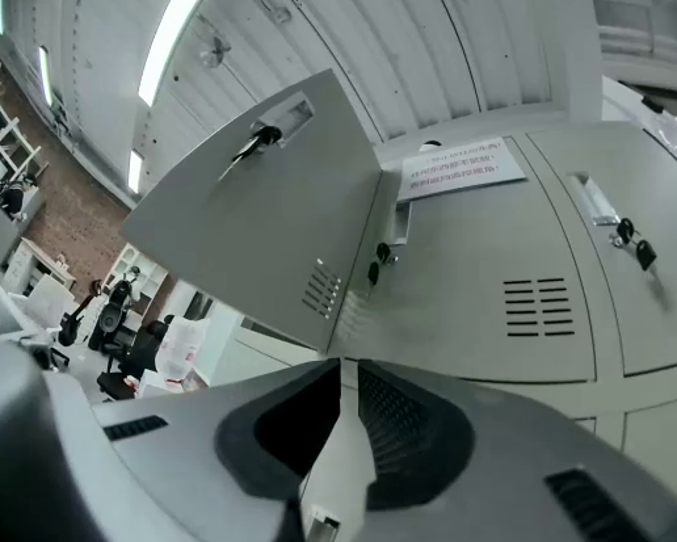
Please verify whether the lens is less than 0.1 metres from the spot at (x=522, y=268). nope
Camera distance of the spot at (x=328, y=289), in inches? around 10.7 inches
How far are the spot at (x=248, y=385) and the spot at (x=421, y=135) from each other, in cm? around 155.1 centimetres
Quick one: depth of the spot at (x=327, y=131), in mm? around 268 millimetres
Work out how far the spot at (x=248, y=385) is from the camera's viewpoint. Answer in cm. around 7.4 centimetres
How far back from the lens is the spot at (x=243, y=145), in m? around 0.161 metres
